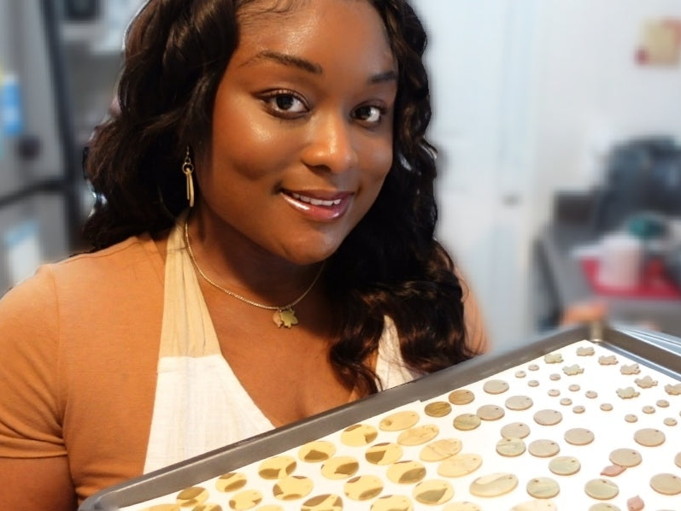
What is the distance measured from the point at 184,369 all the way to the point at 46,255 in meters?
1.49

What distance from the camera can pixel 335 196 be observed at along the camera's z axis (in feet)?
2.01

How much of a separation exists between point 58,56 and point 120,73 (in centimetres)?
125

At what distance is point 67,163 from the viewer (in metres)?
1.85

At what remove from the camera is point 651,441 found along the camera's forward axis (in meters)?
0.48

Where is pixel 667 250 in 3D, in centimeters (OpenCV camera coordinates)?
(75, -1, 167)

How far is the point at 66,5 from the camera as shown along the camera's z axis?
176 centimetres

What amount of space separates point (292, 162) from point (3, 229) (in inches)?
58.1

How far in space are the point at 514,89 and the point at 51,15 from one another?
1.12 metres

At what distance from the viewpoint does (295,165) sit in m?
0.59

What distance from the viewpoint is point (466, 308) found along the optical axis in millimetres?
884

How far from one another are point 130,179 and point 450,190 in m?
1.22

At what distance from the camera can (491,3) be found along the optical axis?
169cm

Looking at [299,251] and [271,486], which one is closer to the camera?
[271,486]

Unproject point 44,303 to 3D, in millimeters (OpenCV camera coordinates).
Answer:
(-258, 42, 631)

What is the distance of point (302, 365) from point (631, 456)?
0.34m

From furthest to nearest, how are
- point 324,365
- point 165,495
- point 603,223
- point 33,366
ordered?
point 603,223, point 324,365, point 33,366, point 165,495

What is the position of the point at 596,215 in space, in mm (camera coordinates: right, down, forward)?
(607, -94, 1722)

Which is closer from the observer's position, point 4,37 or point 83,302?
point 83,302

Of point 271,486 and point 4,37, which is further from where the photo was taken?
point 4,37

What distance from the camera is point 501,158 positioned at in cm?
179

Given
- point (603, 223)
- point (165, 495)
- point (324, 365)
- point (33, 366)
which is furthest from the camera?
point (603, 223)

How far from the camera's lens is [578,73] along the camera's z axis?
5.57 ft
